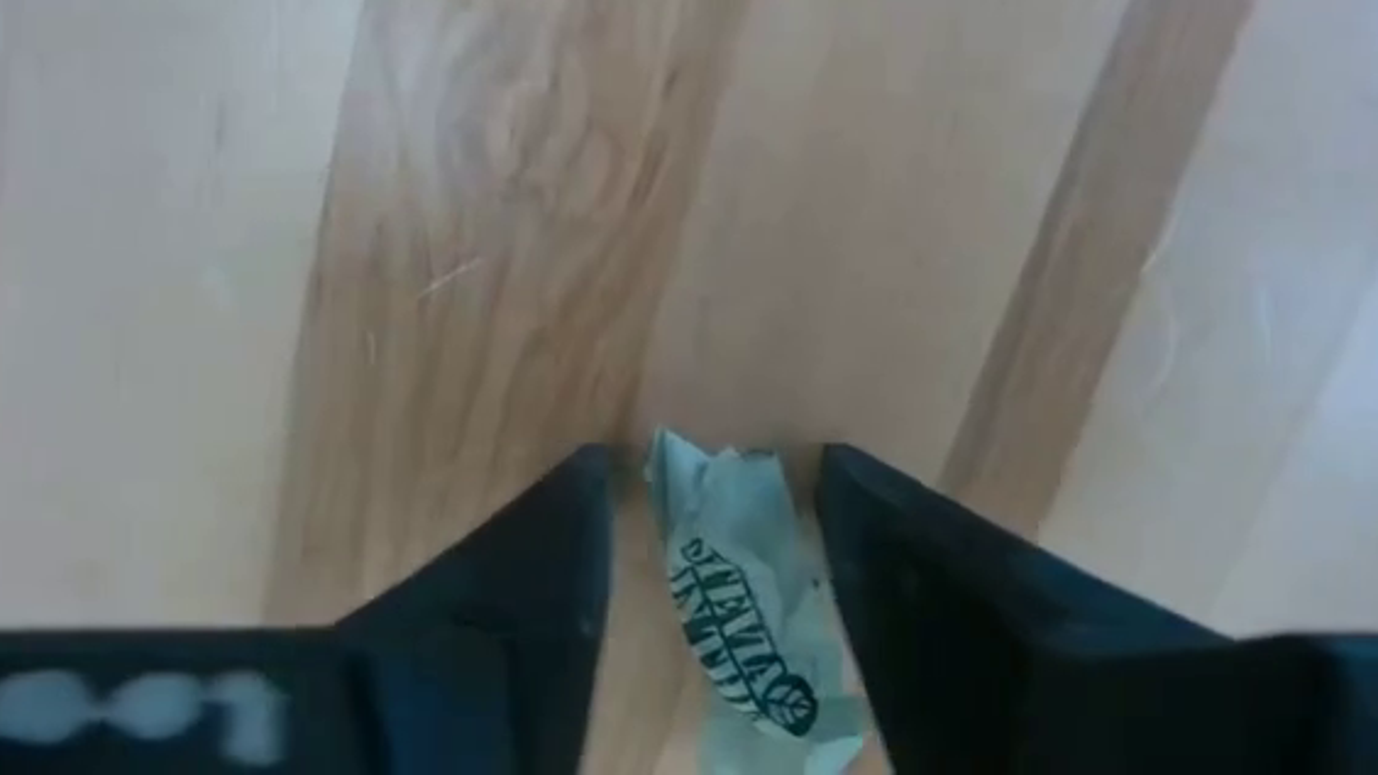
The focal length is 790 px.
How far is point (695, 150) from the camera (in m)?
0.095
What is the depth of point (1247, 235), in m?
0.093
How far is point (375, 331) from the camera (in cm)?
10.4
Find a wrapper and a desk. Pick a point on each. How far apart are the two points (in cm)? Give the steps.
Wrapper: pixel (736, 592), depth: about 9.6 cm
Desk: pixel (162, 262), depth: about 10.3 cm
Offset across the image: about 8.5 cm
Depth offset = 10.3 - 9.6 = 0.7 cm
Straight-line distance = sqrt(offset across the image^2 + depth offset^2) = sqrt(8.5^2 + 0.7^2) = 8.5 cm
